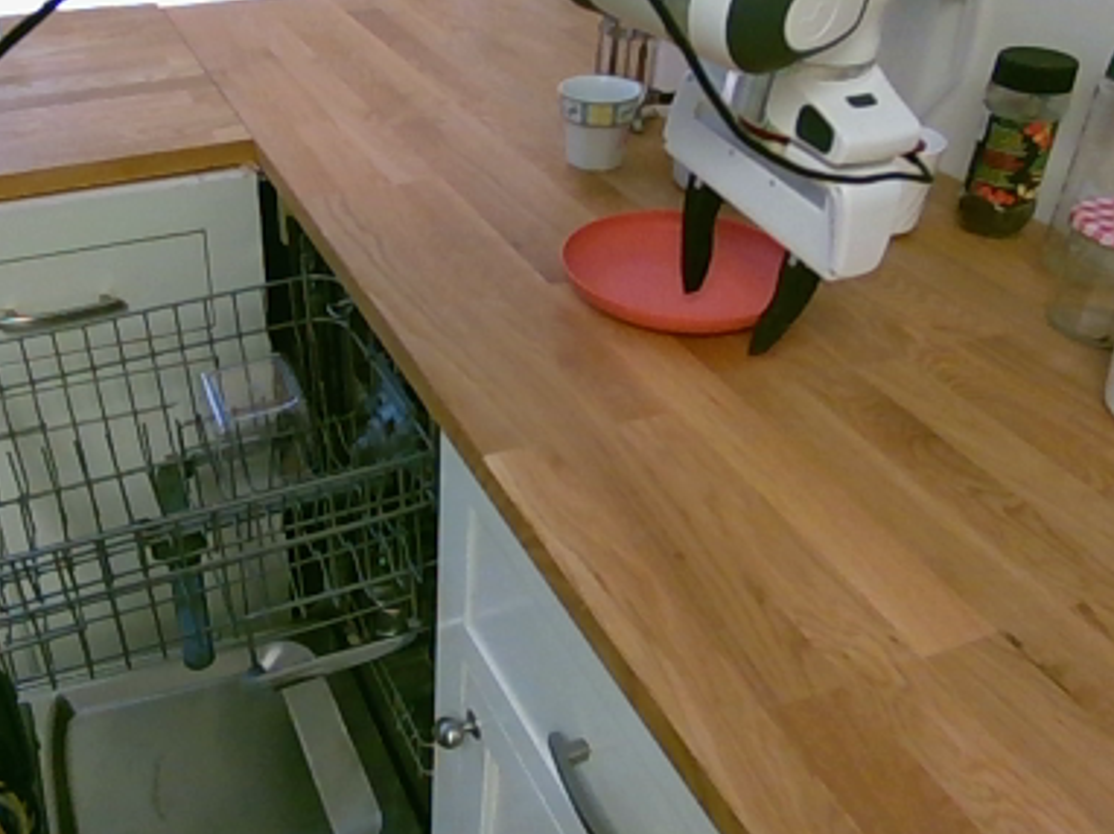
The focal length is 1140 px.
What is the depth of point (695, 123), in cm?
82.8
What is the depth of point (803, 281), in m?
0.777
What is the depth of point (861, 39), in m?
0.695
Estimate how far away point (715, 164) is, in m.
0.814
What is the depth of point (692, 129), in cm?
83.2
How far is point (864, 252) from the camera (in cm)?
72.0
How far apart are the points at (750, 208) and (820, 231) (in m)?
0.069
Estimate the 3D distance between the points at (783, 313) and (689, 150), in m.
0.140
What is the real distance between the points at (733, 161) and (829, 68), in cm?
11.0
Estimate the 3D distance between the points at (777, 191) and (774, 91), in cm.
7.4
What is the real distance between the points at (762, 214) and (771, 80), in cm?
10.0
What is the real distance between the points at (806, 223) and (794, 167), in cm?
3.7
